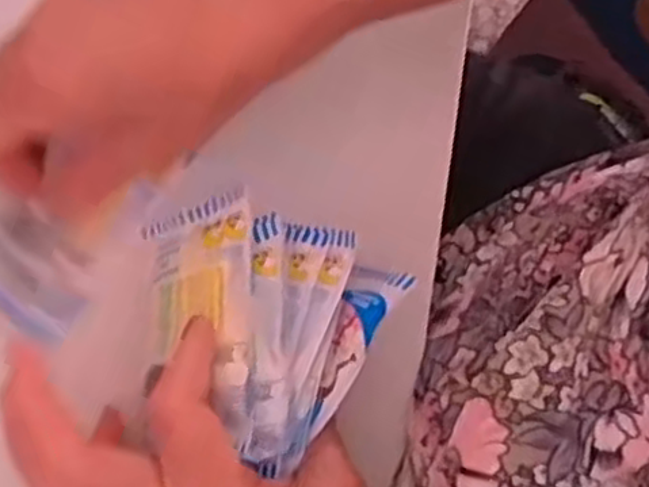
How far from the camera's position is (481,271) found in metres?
0.398

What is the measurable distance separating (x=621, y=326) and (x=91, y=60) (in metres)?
0.189

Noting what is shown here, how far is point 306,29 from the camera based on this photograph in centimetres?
29.0

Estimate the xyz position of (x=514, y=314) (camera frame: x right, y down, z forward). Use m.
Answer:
(0.071, 0.028, 0.347)

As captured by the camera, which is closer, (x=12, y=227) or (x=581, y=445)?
(x=581, y=445)

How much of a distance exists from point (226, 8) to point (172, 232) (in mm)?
99

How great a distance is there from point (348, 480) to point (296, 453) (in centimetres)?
2.2

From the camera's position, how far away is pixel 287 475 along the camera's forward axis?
0.972 ft

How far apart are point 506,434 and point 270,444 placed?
2.99 inches

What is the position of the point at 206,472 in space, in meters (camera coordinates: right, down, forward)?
(-0.039, 0.076, 0.278)

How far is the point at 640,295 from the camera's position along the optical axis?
0.271 m

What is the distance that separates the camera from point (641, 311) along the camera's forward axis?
268mm

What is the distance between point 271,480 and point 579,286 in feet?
0.423

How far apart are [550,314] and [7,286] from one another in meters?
0.206

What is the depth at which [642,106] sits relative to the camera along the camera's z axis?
27.84 inches

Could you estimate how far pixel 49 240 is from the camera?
0.342 meters

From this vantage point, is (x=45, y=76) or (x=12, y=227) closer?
(x=45, y=76)

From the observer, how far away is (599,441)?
0.882ft

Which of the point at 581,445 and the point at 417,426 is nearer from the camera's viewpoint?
the point at 581,445

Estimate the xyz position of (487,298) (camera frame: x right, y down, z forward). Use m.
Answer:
(0.066, 0.023, 0.373)

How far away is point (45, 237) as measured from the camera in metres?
0.341
